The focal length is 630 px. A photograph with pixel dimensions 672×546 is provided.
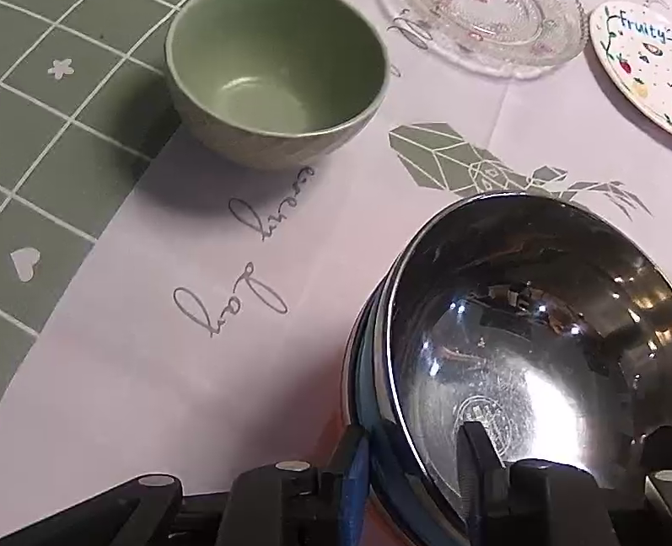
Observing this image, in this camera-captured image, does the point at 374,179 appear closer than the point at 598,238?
No

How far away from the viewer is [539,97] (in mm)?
362

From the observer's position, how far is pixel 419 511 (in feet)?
0.463

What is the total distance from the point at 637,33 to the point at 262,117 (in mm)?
318

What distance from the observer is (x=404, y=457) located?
0.459 ft

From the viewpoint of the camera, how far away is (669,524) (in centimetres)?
7.4

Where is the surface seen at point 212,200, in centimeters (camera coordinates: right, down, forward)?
(-5.6, -3.2, 27.6)

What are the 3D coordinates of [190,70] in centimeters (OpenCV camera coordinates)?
(-6.7, -9.1, 26.9)

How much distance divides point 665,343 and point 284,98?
207mm

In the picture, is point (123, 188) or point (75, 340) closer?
point (75, 340)

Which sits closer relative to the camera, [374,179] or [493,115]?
[374,179]

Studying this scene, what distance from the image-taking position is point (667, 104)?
0.393 meters

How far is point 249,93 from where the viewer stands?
297mm

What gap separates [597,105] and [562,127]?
4.4 cm

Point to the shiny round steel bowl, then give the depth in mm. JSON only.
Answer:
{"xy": [546, 349], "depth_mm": 209}

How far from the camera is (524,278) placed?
0.686 ft

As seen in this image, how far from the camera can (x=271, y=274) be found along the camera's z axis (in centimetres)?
26.7

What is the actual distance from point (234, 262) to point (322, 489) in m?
0.172
